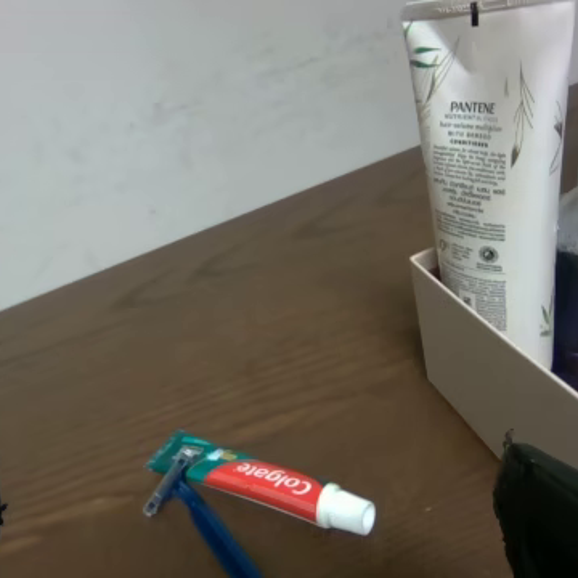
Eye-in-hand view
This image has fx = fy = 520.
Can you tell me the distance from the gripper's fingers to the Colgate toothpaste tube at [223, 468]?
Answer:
Looks like 21.2 cm.
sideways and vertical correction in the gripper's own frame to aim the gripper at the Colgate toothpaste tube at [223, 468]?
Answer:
The gripper should go 0.7 cm left and 14.9 cm down.
